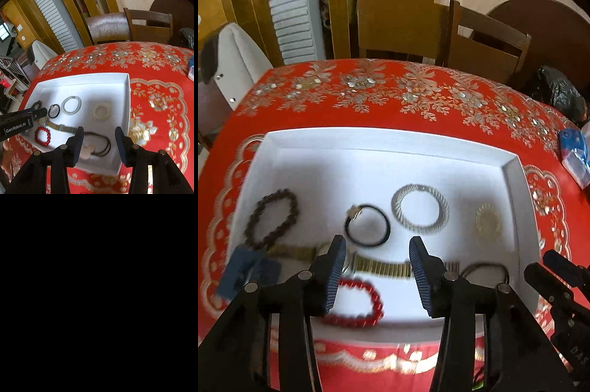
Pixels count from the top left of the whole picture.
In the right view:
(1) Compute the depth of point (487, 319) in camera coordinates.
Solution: Roughly 6.1 cm.
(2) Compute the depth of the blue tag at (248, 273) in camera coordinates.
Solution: Roughly 12.3 cm.
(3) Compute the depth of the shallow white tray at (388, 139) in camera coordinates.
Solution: Roughly 20.8 cm.
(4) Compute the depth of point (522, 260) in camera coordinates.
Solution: Roughly 18.6 cm.
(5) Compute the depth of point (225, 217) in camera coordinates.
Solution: Roughly 16.7 cm.
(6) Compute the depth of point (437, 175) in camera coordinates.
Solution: Roughly 22.0 cm.
